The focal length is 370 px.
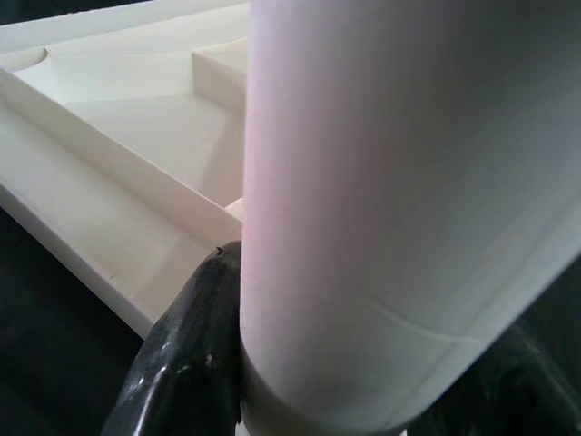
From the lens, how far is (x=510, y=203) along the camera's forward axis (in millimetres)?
49

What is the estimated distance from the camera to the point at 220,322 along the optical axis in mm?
61

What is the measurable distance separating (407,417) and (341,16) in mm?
62

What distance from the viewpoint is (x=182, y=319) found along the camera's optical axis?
6.1 centimetres

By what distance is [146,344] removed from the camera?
0.062m

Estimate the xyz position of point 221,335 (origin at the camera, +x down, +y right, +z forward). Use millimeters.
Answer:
(20, -11, 60)

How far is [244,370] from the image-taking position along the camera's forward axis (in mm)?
65

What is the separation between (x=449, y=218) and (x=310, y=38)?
3.2cm

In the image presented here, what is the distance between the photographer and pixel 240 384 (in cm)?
6.6

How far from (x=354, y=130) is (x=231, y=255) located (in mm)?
37

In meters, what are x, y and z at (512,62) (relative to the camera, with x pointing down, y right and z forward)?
(-0.017, 0.025, 0.041)

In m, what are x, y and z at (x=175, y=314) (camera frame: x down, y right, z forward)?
(0.017, -0.020, 0.063)

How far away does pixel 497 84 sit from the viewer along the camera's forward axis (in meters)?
0.042

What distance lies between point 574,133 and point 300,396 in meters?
0.053

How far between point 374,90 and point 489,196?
0.021 metres

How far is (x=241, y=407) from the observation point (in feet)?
0.223

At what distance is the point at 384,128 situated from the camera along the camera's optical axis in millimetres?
48

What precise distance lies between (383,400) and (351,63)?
5.0cm
